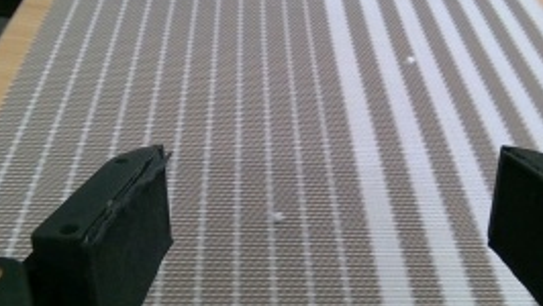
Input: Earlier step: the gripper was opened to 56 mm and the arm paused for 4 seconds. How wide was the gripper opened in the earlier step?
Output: It was opened to 56 mm.
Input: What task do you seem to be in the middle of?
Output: It isn't clear, but my open gripper is over a striped mat with small white specks, perhaps to pick one up.
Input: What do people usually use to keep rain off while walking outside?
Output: An umbrella or a raincoat.
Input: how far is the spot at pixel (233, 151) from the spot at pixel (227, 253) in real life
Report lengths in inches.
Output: 1.8 in
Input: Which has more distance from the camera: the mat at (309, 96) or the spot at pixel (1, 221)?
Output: the mat at (309, 96)
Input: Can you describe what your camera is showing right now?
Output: A woven grey-brown mat with thin and wide pale stripes lies on a surface, with a couple of tiny white specks on it and two dark gripper fingers at the sides of the view.
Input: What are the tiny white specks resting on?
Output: They are on the striped woven mat.
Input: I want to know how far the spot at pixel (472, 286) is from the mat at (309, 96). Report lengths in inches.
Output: 4.2 in
